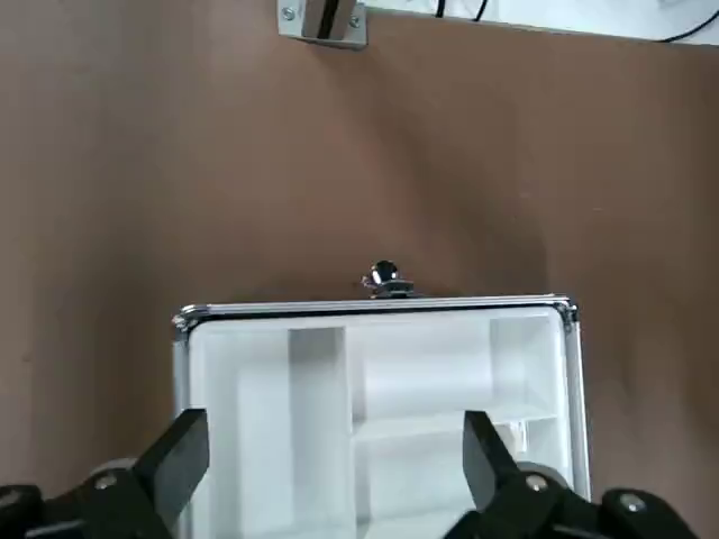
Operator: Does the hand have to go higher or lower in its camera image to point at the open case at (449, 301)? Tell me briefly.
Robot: That's a move up.
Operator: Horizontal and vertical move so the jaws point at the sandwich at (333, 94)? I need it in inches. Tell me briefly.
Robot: There isn't a sandwich in this view.
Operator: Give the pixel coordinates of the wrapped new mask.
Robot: No wrapped new mask in view, so I can't say.
